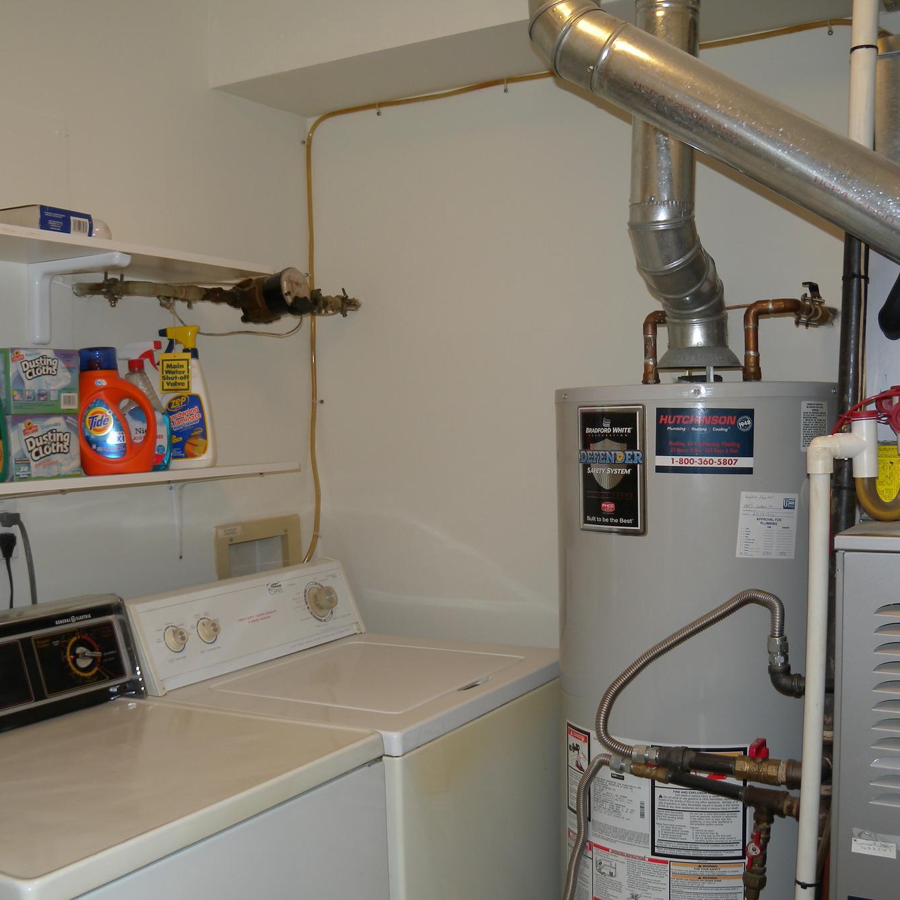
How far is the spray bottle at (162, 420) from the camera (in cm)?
223.6
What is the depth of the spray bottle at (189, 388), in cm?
227.0
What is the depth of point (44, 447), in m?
1.892
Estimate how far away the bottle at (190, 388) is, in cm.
227.0
